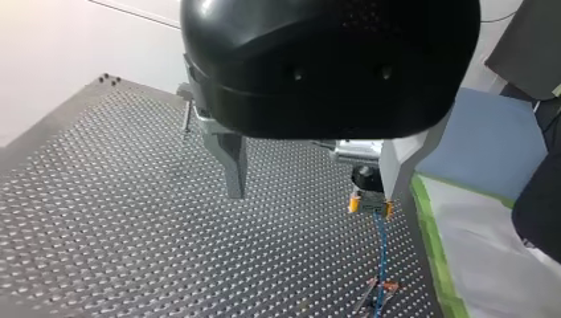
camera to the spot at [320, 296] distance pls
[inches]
Maybe 25 in.
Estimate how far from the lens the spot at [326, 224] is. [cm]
Roughly 78 cm from the viewpoint.
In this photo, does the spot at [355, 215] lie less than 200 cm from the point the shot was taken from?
yes
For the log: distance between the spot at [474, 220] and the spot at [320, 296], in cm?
The distance is about 53 cm.
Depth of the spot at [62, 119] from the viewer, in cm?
Around 80 cm.
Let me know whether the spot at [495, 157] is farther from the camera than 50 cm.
yes
